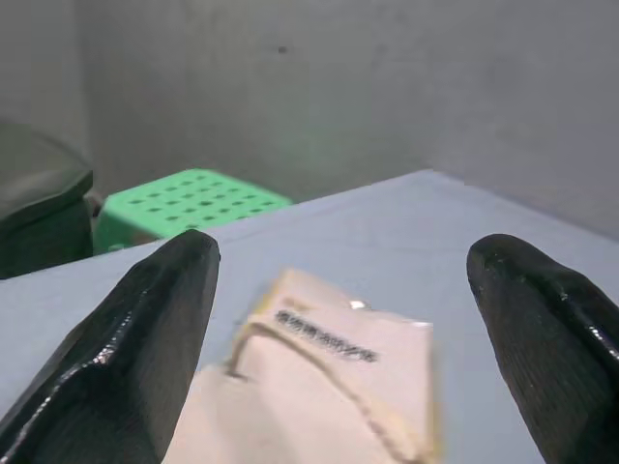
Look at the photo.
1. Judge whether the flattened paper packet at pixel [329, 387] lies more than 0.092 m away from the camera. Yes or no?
Yes.
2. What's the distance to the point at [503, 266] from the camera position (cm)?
8.5 cm.
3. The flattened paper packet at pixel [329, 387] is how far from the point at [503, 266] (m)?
0.139 m.
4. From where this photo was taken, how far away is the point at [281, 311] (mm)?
230 mm.
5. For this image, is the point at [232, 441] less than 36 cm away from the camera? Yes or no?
Yes.
